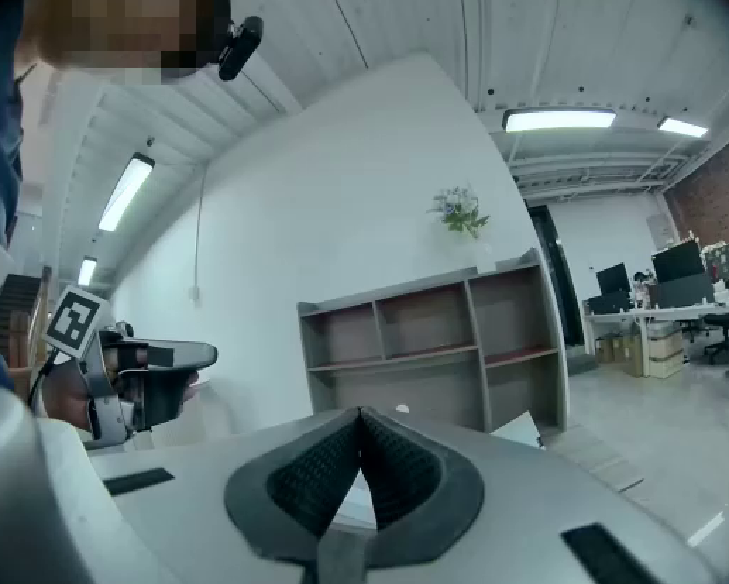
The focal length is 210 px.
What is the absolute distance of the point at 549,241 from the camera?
1.899 m

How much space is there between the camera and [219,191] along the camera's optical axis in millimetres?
1385

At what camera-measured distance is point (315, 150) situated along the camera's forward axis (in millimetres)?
1095

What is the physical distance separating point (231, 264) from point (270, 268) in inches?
13.54

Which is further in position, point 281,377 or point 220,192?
point 220,192

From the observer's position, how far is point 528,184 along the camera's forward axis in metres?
2.084

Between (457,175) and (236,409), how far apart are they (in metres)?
1.678

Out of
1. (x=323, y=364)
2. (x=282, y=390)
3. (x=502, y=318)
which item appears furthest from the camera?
(x=282, y=390)

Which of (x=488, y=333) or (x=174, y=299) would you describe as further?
(x=174, y=299)

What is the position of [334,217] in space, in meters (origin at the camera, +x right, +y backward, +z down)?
(-0.139, -0.976, -0.349)

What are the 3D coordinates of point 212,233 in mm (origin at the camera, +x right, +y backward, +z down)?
(-1089, -1326, -434)

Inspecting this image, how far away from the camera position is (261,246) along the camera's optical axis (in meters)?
1.117

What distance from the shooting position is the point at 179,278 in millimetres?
1427

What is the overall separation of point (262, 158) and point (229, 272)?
80.4cm

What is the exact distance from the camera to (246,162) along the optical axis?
131.9 centimetres

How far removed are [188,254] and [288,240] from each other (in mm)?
1081

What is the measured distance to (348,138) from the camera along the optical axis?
102.6 cm

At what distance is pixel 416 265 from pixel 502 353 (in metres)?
0.456

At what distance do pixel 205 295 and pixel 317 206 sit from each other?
3.251ft

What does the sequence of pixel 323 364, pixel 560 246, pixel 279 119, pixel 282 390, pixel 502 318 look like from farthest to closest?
pixel 560 246
pixel 279 119
pixel 282 390
pixel 323 364
pixel 502 318

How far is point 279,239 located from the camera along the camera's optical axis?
1.075 m

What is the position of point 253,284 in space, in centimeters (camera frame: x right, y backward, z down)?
(-61.5, -110.2, -4.8)

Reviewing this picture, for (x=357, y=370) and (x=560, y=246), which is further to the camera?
(x=560, y=246)
